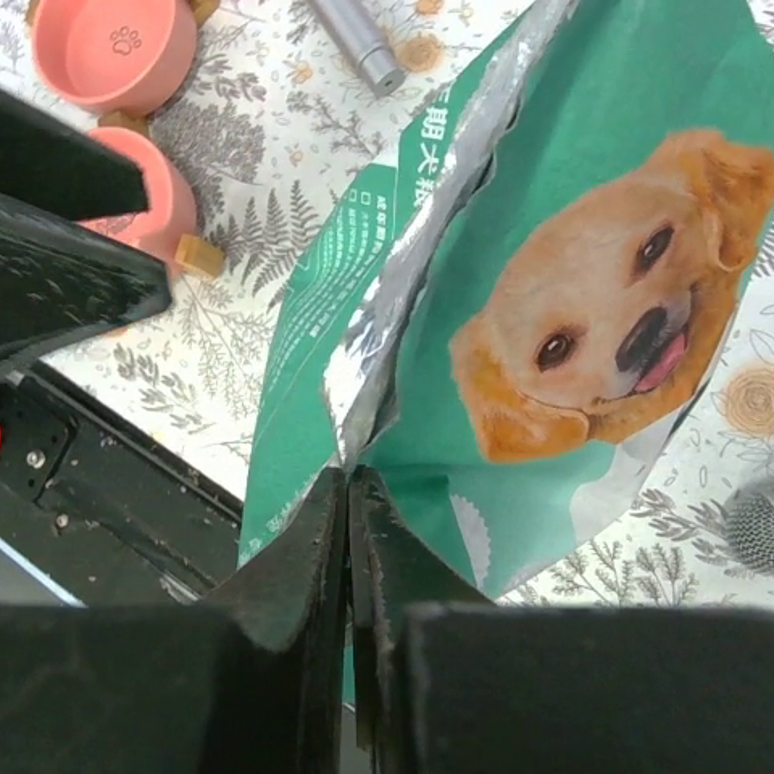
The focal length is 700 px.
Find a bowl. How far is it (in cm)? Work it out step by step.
Pixel: (112, 44)
Opposite edges: (34, 58), (192, 58)
Apparent span = 192 − 34 = 158 px
Real span ≈ 12.6 cm
Depth = focal length × real span / apparent span = 700 × 12.6 / 158 = 55.8 cm
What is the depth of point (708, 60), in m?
0.140
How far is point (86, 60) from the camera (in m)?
0.559
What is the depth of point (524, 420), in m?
0.163
